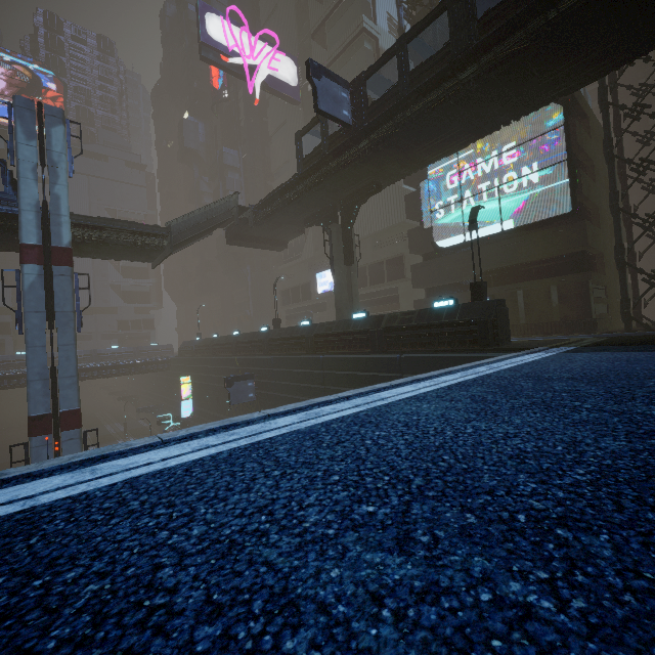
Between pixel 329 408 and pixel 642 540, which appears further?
pixel 329 408

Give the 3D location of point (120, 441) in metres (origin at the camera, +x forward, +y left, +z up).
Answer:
(48.91, 30.95, -17.04)

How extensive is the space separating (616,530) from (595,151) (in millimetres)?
29429

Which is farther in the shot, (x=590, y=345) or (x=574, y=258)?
(x=574, y=258)

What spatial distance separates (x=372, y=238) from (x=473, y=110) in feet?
71.1

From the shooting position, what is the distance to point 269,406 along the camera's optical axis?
2606cm

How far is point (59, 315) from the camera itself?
1791 cm

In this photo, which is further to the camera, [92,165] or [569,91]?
[92,165]

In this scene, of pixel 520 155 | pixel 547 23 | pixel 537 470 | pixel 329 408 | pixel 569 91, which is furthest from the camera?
pixel 520 155

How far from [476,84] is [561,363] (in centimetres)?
1303

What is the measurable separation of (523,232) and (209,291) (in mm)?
57884

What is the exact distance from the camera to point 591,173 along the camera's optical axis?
21641 mm

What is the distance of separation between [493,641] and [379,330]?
16734 mm

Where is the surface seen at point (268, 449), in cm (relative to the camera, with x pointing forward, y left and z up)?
(286, 51, -107)

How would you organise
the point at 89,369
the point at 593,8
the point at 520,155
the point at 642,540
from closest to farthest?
the point at 642,540
the point at 593,8
the point at 520,155
the point at 89,369

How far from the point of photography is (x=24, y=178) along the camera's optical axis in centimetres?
1741

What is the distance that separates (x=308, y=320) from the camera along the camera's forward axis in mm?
24984

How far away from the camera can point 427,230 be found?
87.1ft

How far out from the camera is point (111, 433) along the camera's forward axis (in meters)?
54.4

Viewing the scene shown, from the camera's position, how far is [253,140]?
58.9 meters

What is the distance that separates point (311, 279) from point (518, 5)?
115ft

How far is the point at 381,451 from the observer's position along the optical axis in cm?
260

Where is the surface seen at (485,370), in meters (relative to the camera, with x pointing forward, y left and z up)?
(6.73, -3.25, -0.89)
